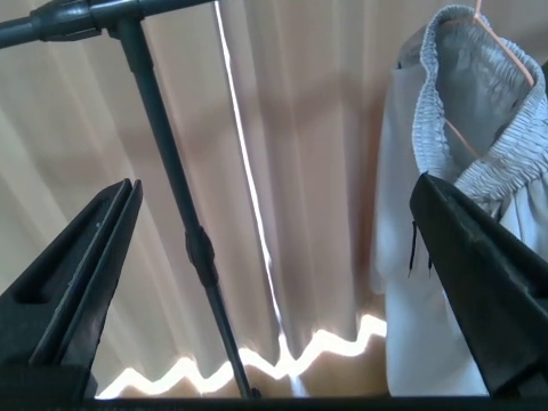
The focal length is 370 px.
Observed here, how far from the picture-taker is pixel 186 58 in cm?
61.9

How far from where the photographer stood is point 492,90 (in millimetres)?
489

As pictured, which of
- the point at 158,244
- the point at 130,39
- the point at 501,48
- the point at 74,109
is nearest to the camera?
the point at 130,39

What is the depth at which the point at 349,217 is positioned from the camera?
0.92m

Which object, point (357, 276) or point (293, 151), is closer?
point (293, 151)

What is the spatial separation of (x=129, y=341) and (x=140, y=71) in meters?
0.99

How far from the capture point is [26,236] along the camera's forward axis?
0.78 meters

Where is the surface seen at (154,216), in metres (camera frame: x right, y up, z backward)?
(-0.264, -0.024, -0.795)

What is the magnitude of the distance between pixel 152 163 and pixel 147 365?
0.80 metres

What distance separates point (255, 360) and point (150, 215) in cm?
71.6

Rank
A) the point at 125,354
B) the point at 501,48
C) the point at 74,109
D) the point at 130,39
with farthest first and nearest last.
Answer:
the point at 125,354 > the point at 74,109 > the point at 501,48 > the point at 130,39

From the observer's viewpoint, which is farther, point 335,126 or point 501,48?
point 335,126

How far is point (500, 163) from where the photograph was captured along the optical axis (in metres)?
0.44

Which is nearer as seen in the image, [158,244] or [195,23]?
[195,23]

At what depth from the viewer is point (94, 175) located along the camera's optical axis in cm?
71.6

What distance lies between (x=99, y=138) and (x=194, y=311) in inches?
22.31

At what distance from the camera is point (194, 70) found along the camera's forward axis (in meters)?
0.63

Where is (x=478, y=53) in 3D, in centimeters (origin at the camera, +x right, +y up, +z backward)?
(26.3, 19.7, -49.7)

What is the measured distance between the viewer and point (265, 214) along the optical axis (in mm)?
868

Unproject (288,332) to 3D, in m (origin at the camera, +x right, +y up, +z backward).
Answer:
(0.041, -0.409, -1.196)

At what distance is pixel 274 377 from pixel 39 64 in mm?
1171

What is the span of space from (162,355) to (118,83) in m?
0.89

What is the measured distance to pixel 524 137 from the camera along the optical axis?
16.76 inches
